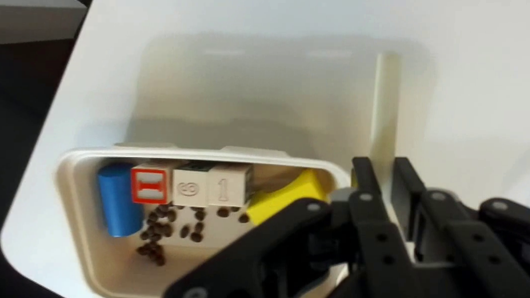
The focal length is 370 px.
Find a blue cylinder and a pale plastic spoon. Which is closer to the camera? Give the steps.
Blue cylinder: at (120, 201), depth ≈ 32.2 cm
Pale plastic spoon: at (387, 101), depth ≈ 16.3 cm
Depths: 16.3 < 32.2
Closer: pale plastic spoon
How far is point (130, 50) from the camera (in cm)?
29.8
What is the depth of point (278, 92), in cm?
30.3
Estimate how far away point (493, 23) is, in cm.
27.3
